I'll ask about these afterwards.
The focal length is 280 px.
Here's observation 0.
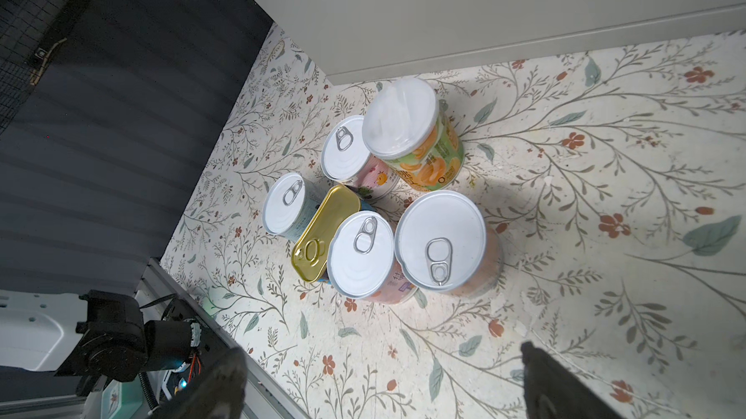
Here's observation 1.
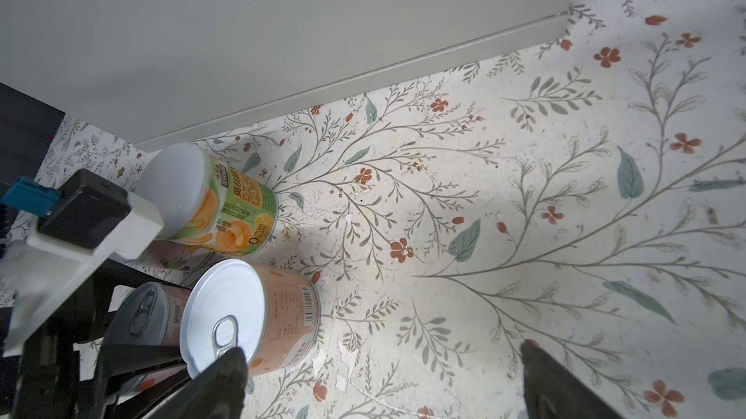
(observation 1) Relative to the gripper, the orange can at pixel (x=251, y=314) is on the left.
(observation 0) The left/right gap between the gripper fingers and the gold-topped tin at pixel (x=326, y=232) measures 62 millimetres left.
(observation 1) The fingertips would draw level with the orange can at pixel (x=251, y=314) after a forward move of 72 millimetres.
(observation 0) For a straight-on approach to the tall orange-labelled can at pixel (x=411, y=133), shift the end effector 24 millimetres right and 31 millimetres up.
